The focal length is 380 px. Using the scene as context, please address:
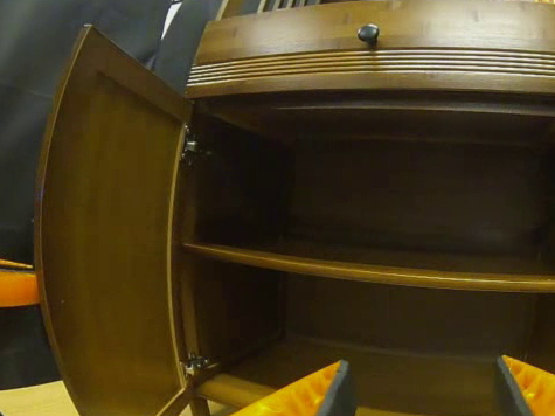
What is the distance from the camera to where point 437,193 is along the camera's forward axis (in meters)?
0.744

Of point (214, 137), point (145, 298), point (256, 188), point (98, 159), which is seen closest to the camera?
point (98, 159)

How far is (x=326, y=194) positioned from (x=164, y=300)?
1.590 ft

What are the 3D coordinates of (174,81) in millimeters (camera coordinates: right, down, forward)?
(-389, -475, 1218)

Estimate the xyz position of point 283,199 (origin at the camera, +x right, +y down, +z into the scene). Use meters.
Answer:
(0.013, -0.022, 0.867)

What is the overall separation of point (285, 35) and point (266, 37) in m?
0.030

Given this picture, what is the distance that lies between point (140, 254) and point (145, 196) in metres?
0.084

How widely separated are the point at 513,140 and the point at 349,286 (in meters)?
0.518

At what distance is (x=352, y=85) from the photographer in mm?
409

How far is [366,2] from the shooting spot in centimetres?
41.8

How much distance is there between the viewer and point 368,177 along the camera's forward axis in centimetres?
82.3

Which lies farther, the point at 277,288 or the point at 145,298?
the point at 277,288

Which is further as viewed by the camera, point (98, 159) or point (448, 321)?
point (448, 321)

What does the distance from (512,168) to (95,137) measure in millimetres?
752

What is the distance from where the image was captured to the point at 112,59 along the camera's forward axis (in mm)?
381

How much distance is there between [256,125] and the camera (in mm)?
678

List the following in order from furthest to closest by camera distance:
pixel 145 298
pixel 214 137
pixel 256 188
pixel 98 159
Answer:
pixel 256 188, pixel 214 137, pixel 145 298, pixel 98 159

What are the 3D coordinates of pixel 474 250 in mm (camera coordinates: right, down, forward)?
(404, 107, 697)

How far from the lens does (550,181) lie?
1.719 feet

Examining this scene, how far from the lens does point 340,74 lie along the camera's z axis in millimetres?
419

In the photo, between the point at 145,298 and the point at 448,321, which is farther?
the point at 448,321

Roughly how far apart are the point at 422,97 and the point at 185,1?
137.6cm

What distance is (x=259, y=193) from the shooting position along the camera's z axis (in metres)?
0.767
